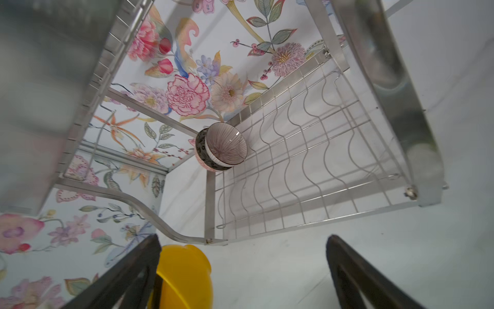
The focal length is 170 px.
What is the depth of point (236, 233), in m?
0.409
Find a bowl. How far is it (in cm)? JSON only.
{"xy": [225, 143], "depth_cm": 45.9}
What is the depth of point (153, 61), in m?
0.436
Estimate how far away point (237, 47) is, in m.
0.427
